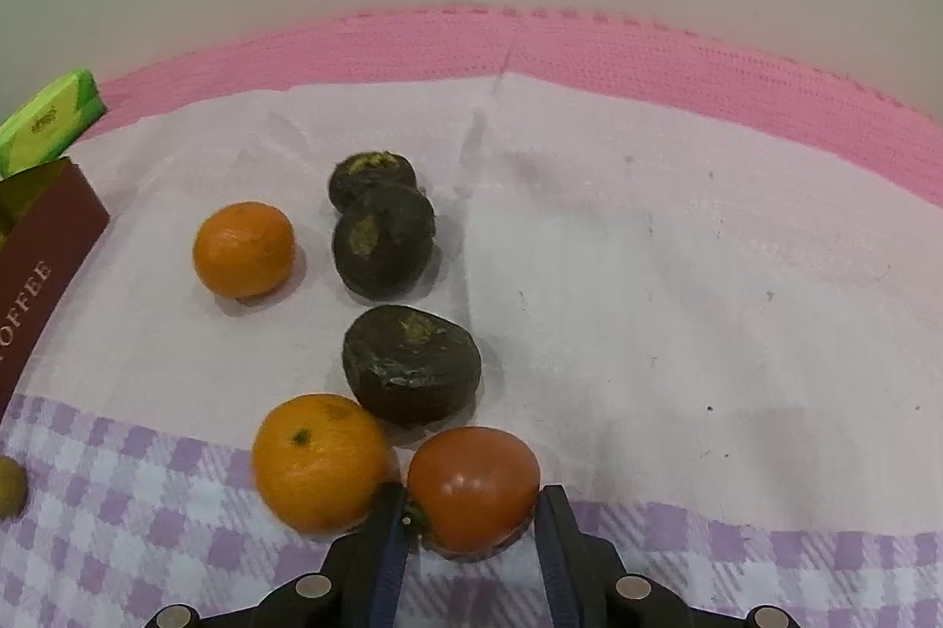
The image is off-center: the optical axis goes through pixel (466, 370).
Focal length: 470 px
Locate the mandarin in 3D relative to the camera. Output x, y, z in millimeters, where the axes are x forward, y left, z up. (110, 36, -21)
